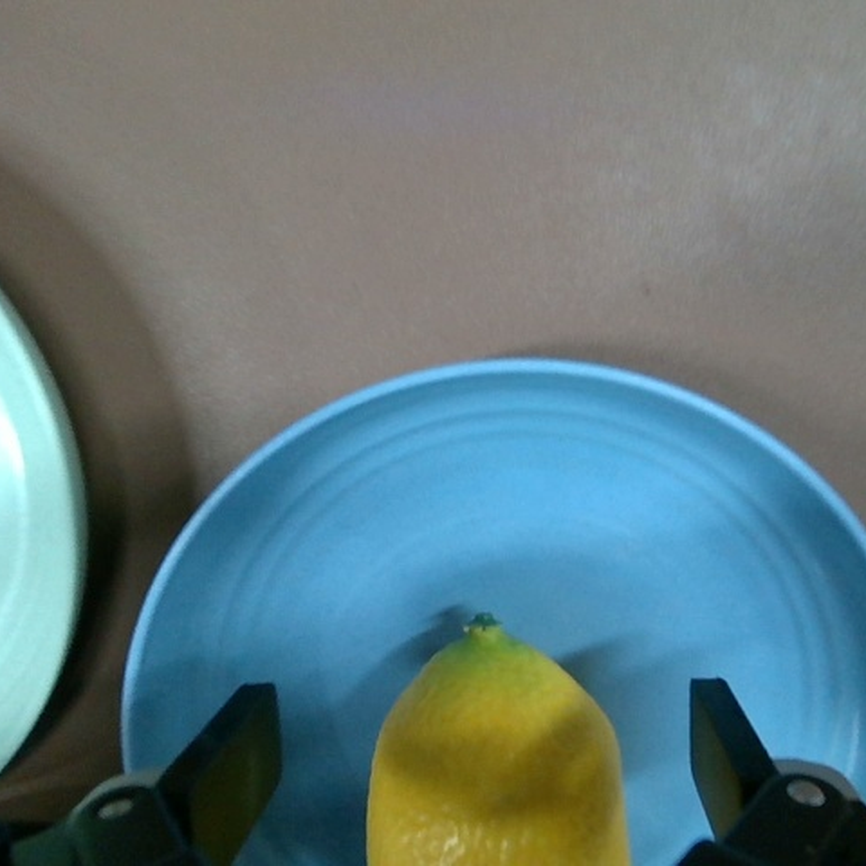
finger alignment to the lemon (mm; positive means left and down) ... [-2, 3]
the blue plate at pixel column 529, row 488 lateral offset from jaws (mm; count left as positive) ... -10
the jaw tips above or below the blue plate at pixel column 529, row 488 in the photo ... below
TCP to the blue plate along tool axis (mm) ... 16
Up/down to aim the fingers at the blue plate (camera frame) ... up
